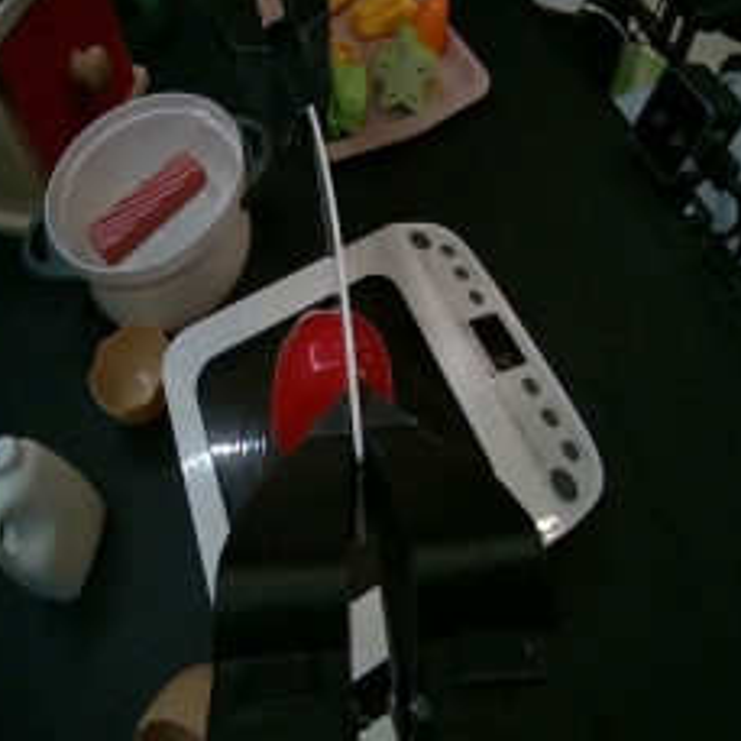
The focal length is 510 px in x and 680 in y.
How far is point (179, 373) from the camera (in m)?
0.237
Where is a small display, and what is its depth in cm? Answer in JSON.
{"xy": [496, 341], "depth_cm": 23.3}
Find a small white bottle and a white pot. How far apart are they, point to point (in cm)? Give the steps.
Small white bottle: at (40, 522), depth ≈ 19.5 cm
White pot: at (186, 279), depth ≈ 25.2 cm
Difference in the image plane ≈ 8.5 cm
Depth difference = 25.2 − 19.5 = 5.7 cm
Distance = √(difference in the image plane² + depth difference²) = √(8.5² + 5.7²) = 10.2 cm
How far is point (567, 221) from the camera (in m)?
0.293
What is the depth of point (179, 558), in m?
0.224
